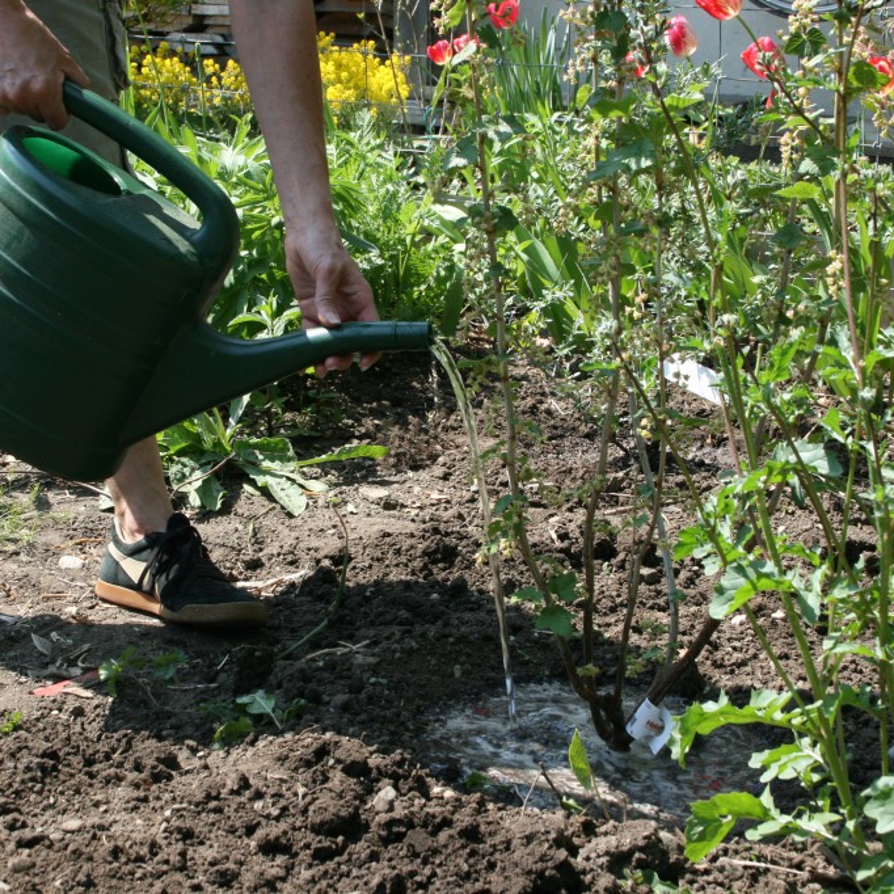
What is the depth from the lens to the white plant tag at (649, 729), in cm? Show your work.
Edge pixels: (633, 713), (669, 740)
True size across the view ≈ 6.3 cm
Size in the image = √((669 − 633)² + (740 − 713)²) = 45 px
Focal length ≈ 1320 px
Distance from the camera = focal length × true size / size in the image = 1320 × 6.3 / 45 = 184.8 cm
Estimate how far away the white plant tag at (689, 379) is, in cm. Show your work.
Edge pixels: (663, 364), (721, 396)
True size across the view ≈ 15.1 cm
Size in the image = √((721 − 663)² + (396 − 364)²) = 66 px
Distance from the camera = focal length × true size / size in the image = 1320 × 15.1 / 66 = 302.0 cm
